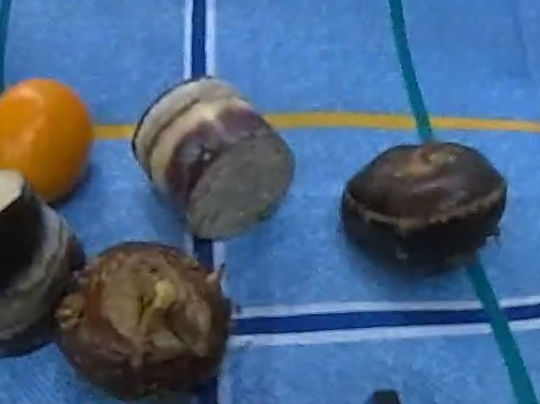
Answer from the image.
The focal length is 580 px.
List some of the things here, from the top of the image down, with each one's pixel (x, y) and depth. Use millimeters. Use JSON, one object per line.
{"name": "dark brown chestnut", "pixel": [431, 205], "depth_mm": 143}
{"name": "dark brown chestnut", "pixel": [140, 320], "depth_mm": 120}

